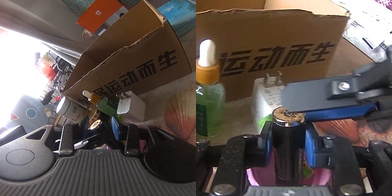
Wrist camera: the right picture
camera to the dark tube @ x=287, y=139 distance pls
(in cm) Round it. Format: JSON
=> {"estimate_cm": 13}
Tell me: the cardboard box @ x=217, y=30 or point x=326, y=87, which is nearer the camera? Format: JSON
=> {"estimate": "point x=326, y=87"}
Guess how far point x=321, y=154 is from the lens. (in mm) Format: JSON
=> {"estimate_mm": 98}
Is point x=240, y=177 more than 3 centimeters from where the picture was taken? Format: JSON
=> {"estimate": true}
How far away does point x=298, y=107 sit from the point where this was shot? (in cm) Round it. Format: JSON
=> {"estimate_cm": 13}
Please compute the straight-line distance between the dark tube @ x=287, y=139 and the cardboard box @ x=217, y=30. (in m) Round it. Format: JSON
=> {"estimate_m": 0.11}
